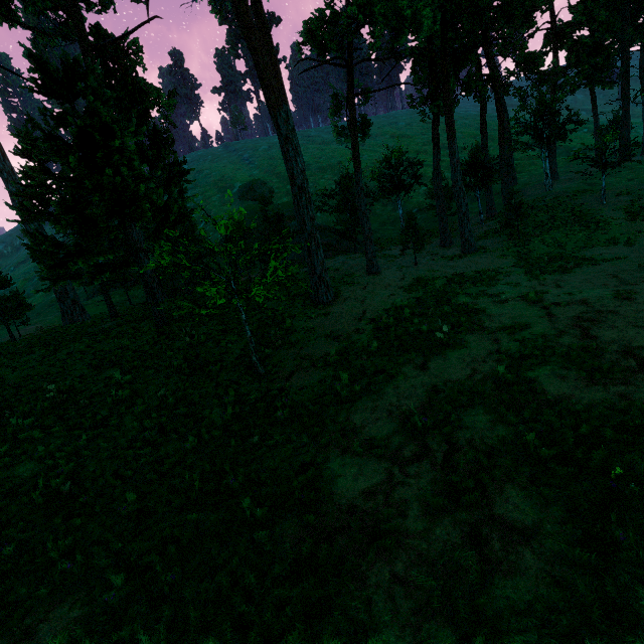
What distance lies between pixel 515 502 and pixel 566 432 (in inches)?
68.1

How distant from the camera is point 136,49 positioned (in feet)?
90.8

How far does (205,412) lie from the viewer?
960 cm

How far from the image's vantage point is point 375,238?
38.2 meters

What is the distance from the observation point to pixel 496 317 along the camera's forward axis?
11.4 metres

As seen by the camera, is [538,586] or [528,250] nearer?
[538,586]

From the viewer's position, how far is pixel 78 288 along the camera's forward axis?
4519cm

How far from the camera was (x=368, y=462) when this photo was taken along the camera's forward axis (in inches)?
250

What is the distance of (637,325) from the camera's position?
8250 mm

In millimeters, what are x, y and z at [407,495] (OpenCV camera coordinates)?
(1399, 2855, 5297)

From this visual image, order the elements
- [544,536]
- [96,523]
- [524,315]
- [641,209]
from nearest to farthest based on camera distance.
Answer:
[544,536] < [96,523] < [524,315] < [641,209]

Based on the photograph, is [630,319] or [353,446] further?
[630,319]

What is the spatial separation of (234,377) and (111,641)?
23.0ft

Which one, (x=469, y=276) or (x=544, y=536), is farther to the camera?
(x=469, y=276)

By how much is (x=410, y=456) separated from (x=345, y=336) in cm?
693

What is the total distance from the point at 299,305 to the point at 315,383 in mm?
7050

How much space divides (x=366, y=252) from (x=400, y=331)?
9766mm

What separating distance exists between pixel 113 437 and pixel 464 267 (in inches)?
792

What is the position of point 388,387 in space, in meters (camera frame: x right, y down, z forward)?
(1.88, 1.85, 9.03)

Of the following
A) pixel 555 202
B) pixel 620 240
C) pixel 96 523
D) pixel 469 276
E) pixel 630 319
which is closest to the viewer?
pixel 96 523

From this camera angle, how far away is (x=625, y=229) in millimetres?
20734

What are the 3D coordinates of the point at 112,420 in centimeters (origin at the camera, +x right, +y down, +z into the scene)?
(-618, 289, 948)

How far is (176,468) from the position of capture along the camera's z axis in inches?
301
